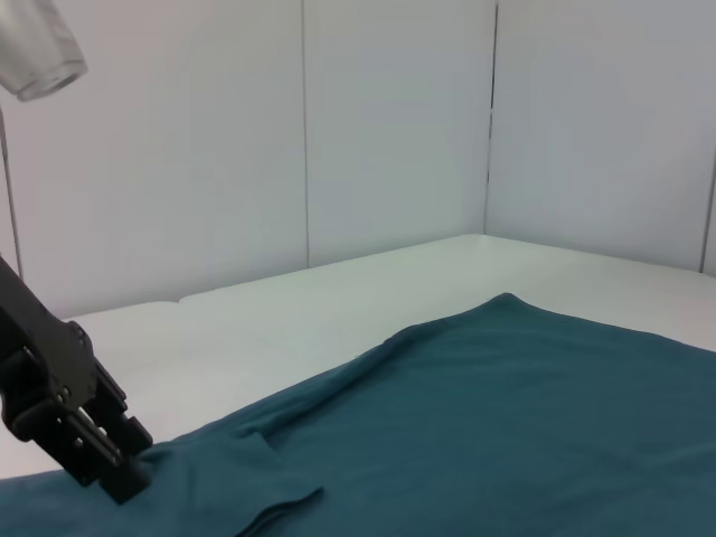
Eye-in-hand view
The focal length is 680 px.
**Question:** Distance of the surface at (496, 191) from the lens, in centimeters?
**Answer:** 121.6

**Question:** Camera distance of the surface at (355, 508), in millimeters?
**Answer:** 397

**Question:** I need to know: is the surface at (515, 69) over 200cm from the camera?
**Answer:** No.

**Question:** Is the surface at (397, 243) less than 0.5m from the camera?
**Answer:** No.

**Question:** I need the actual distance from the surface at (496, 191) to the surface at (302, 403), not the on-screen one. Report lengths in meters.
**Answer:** 0.784

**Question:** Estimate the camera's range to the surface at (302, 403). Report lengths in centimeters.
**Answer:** 52.7

